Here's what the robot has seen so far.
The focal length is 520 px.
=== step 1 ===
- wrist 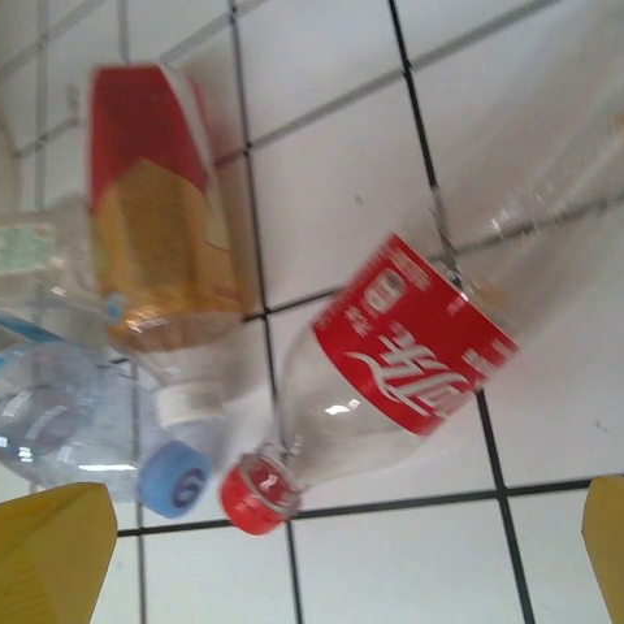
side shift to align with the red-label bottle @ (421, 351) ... Right: 2.5 centimeters
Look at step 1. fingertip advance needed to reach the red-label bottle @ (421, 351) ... 7.2 centimeters
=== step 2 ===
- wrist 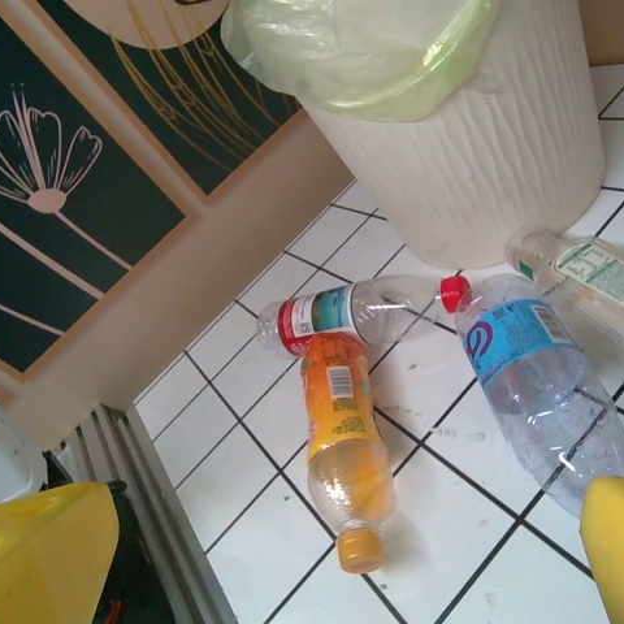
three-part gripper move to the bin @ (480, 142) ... Right: 10.9 centimeters, then up: 1.7 centimeters, then forward: 35.0 centimeters
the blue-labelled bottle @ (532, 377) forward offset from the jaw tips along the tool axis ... 20.3 centimeters
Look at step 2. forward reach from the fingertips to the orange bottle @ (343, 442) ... 22.9 centimeters
